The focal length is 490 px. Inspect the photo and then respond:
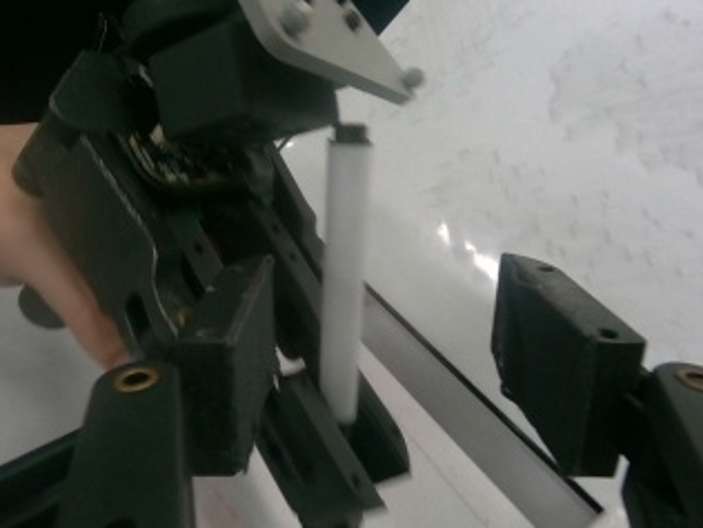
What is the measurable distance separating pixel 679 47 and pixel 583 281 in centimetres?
12.6

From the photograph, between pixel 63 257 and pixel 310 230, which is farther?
pixel 310 230

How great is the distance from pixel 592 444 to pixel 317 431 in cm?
6.5

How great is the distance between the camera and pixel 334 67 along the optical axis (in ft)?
0.34

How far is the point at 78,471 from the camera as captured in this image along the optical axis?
0.05 meters

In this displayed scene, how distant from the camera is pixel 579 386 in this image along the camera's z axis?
0.239 feet

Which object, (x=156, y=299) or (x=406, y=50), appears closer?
(x=156, y=299)

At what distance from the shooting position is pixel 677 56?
0.23 m

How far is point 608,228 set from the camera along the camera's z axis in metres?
0.22

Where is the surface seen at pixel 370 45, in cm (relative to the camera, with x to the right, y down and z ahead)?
(0.5, -5.4, 12.0)

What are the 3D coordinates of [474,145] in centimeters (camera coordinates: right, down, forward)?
(6.8, -6.5, 26.9)

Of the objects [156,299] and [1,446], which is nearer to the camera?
[156,299]

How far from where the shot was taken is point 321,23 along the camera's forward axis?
102 mm

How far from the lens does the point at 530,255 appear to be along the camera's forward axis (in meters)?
0.23

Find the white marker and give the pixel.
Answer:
(345,275)

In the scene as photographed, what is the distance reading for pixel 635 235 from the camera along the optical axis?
21.3 cm

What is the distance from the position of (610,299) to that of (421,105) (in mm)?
158

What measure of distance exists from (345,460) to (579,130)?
20.5cm
